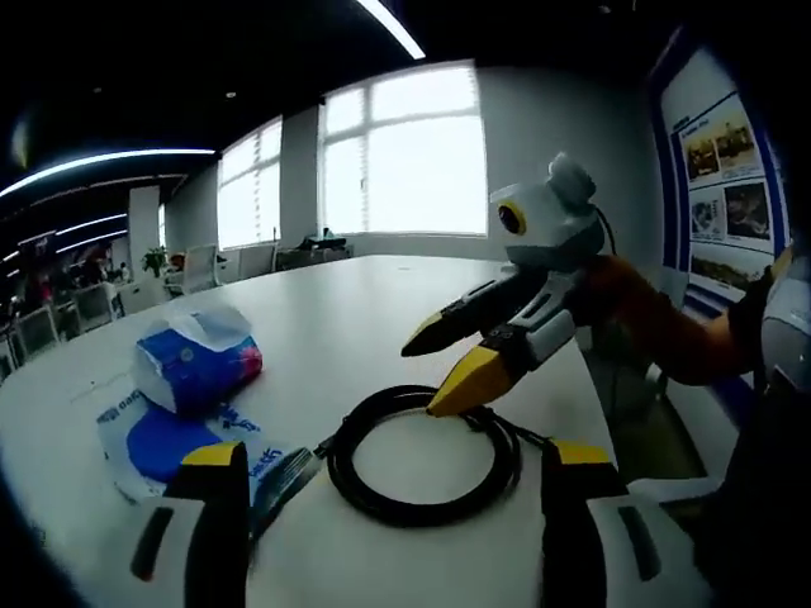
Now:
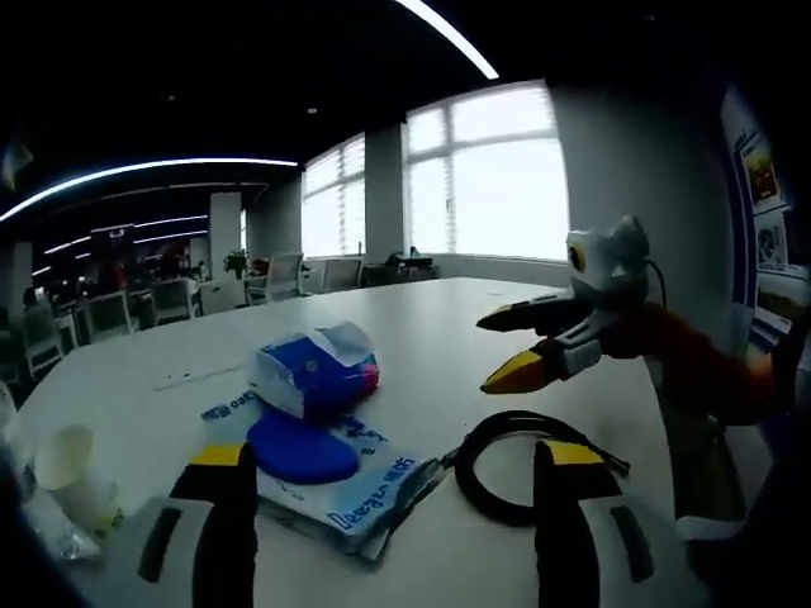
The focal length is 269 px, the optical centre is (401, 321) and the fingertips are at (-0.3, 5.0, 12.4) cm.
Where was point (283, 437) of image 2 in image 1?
[158, 434]
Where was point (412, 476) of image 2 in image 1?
[275, 470]
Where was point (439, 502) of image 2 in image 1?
[310, 500]
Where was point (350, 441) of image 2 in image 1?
[222, 433]
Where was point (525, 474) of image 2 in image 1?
[420, 462]
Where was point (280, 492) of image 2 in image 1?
[146, 493]
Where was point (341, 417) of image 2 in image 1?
[218, 407]
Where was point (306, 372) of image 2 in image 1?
[181, 362]
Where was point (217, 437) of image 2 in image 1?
[107, 440]
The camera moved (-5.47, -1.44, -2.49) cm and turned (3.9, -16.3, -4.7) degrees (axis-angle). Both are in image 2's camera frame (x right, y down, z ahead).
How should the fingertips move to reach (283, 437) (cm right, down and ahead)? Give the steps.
Match in image 1: (158, 434)
Lens distortion: too large to triangulate
Depth ≈ 20.4 cm
Right of the camera ≈ -10.4 cm
Down from the camera ≈ 10.2 cm
From the fingertips = (right, down, depth) − fingertips = (-10.4, 10.2, 20.4) − (-0.3, 5.0, 12.4) = (-10.1, 5.2, 8.0) cm
Would the fingertips close on that exact spot? no
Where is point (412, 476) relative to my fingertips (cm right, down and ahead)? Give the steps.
Match in image 1: (275, 470)
Lens distortion: too large to triangulate
Depth ≈ 17.3 cm
Right of the camera ≈ 0.8 cm
Down from the camera ≈ 11.4 cm
From the fingertips = (right, down, depth) − fingertips = (0.8, 11.4, 17.3) − (-0.3, 5.0, 12.4) = (1.1, 6.4, 4.9) cm
Would the fingertips close on that exact spot? no
